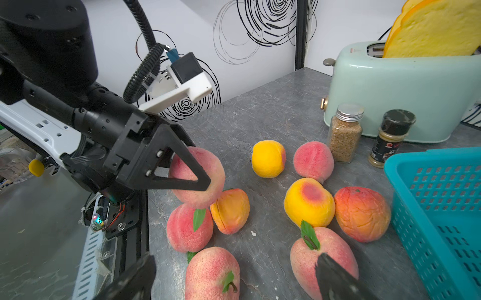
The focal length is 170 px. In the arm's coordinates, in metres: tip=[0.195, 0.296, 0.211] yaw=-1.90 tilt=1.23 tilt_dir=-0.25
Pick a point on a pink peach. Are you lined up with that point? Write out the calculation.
Pink peach: pixel (313, 155)
Going straight down, the gripper lands at: (266, 290)
Gap right in the image: about 0.111 m
Gap up in the image: about 0.176 m
Image right, in the arm's axes = (cos(yaw), sin(yaw)) = (cos(-1.90), sin(-1.90)) = (-0.323, -0.946)
Image up, in the arm's axes = (-sin(yaw), cos(yaw)) = (0.946, -0.323)
Move = gap right * image right + gap up * image up = 0.111 * (-0.323, -0.946) + 0.176 * (0.946, -0.323) = (0.131, -0.162) m
Goal = tip + move = (0.195, 0.296) + (0.131, -0.162) = (0.326, 0.134) m
Distance to move = sqrt(0.131^2 + (-0.162)^2) = 0.208 m
Lined up (within 0.02 m)? 0.208 >= 0.02, so no
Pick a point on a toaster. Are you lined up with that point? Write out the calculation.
Toaster: pixel (431, 86)
Going straight down, the gripper lands at: (266, 290)
Gap right in the image: about 0.316 m
Gap up in the image: about 0.240 m
Image right, in the arm's axes = (cos(yaw), sin(yaw)) = (cos(-1.90), sin(-1.90)) = (-0.323, -0.946)
Image up, in the arm's axes = (-sin(yaw), cos(yaw)) = (0.946, -0.323)
Move = gap right * image right + gap up * image up = 0.316 * (-0.323, -0.946) + 0.240 * (0.946, -0.323) = (0.125, -0.376) m
Goal = tip + move = (0.195, 0.296) + (0.125, -0.376) = (0.320, -0.080) m
Distance to move = sqrt(0.125^2 + (-0.376)^2) = 0.396 m
Lined up (within 0.02 m)? 0.396 >= 0.02, so no
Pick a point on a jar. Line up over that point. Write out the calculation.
Jar: pixel (344, 128)
Going straight down, the gripper lands at: (266, 290)
Gap right in the image: about 0.178 m
Gap up in the image: about 0.215 m
Image right, in the arm's axes = (cos(yaw), sin(yaw)) = (cos(-1.90), sin(-1.90)) = (-0.323, -0.946)
Image up, in the arm's axes = (-sin(yaw), cos(yaw)) = (0.946, -0.323)
Move = gap right * image right + gap up * image up = 0.178 * (-0.323, -0.946) + 0.215 * (0.946, -0.323) = (0.146, -0.238) m
Goal = tip + move = (0.195, 0.296) + (0.146, -0.238) = (0.341, 0.058) m
Distance to move = sqrt(0.146^2 + (-0.238)^2) = 0.279 m
Lined up to begin with (within 0.02 m)? 0.279 >= 0.02, so no
